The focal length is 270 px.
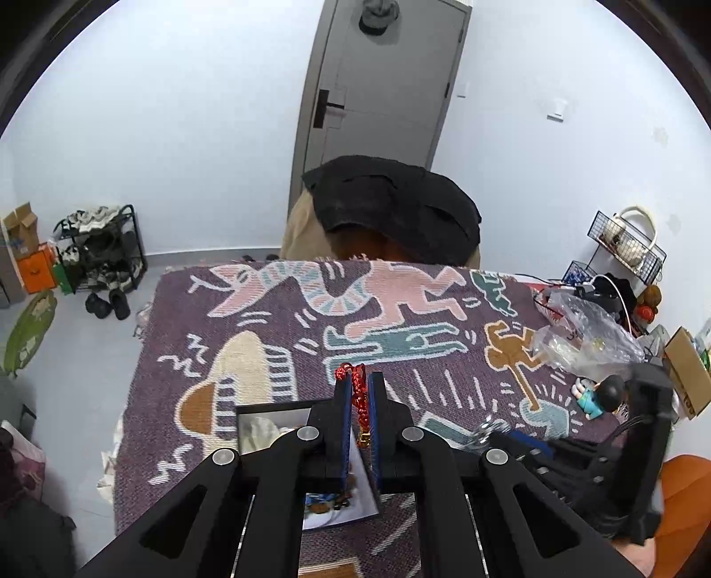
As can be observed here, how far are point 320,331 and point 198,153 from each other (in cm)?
143.9

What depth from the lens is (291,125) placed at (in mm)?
1223

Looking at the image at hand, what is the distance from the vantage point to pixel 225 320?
0.355m

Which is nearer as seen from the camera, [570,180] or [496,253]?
[570,180]

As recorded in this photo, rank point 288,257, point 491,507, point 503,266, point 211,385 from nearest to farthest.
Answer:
1. point 491,507
2. point 211,385
3. point 288,257
4. point 503,266

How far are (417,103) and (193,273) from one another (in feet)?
5.312

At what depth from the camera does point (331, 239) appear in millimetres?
608

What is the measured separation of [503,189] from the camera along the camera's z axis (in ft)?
3.530

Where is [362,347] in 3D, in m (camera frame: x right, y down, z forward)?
(0.007, 0.052, 0.369)

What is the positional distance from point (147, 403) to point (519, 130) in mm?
1500

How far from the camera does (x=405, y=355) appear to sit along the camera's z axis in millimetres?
374

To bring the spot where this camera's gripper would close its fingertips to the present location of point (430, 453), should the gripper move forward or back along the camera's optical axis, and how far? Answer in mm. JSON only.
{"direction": "back", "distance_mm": 61}

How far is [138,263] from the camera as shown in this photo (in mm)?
1337

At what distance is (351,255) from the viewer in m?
0.650

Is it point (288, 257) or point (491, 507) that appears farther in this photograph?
point (288, 257)

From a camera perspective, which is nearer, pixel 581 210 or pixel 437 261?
pixel 437 261

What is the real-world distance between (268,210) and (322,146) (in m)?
0.512

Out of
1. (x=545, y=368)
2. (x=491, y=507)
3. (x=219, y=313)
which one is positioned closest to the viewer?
(x=491, y=507)

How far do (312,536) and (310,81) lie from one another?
1676 millimetres

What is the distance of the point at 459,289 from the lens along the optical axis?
20.07 inches

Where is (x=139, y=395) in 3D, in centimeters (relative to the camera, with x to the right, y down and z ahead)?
(-24.9, 9.9, 22.7)

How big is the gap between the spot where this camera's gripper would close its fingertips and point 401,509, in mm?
187

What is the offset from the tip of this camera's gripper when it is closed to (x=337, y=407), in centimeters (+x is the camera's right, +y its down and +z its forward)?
(-0.7, -0.1, -3.9)

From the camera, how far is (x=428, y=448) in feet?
0.235

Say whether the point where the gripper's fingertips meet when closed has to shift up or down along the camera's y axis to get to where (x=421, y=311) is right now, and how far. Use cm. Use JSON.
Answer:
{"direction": "up", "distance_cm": 3.2}

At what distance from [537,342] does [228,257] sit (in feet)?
5.786

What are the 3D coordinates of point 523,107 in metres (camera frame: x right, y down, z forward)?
(0.761, -0.926, 0.822)
